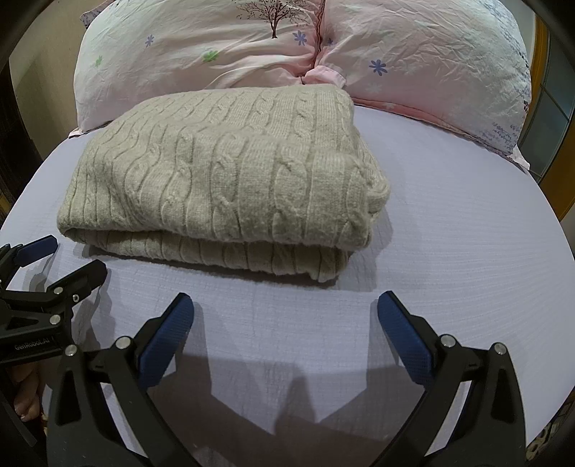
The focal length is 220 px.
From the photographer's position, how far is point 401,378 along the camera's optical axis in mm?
101

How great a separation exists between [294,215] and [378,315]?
8.2 centimetres

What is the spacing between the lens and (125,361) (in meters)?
0.055

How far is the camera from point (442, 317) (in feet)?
0.394

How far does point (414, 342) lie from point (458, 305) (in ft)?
0.287

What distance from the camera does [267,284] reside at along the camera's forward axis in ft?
0.452

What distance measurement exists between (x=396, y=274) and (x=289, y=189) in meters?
0.099

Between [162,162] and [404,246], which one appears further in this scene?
[404,246]

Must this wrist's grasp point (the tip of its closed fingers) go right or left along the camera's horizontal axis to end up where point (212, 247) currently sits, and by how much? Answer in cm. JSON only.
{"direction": "left", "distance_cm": 4.6}

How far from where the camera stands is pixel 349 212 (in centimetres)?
9.4

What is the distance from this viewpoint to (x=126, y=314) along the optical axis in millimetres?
122

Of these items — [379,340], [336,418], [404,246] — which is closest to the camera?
[336,418]

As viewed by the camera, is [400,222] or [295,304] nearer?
[295,304]

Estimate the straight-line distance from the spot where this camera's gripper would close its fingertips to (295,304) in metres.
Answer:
0.007

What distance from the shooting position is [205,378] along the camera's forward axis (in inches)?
4.13

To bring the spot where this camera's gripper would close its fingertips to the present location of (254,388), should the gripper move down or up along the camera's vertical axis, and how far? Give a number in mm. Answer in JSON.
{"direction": "down", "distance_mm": 51}

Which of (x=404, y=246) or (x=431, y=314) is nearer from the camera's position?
(x=431, y=314)

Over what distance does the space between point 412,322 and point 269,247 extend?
0.085 meters

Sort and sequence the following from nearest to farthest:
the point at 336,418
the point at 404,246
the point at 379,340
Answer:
the point at 336,418 → the point at 379,340 → the point at 404,246

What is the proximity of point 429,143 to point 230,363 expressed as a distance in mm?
318

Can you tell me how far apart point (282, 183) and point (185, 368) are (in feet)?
0.397

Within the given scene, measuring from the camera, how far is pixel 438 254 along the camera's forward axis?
0.146 meters

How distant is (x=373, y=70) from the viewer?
229 millimetres

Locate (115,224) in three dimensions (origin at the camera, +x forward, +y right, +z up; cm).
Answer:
(11.6, -11.6, 0.8)

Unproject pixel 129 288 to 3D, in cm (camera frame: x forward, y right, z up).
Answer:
(13.3, -11.9, -4.0)

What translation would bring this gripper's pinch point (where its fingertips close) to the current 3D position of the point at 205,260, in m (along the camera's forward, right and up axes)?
(0.002, -0.052, 0.021)

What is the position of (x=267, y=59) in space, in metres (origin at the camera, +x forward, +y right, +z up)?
(0.224, -0.027, 0.234)
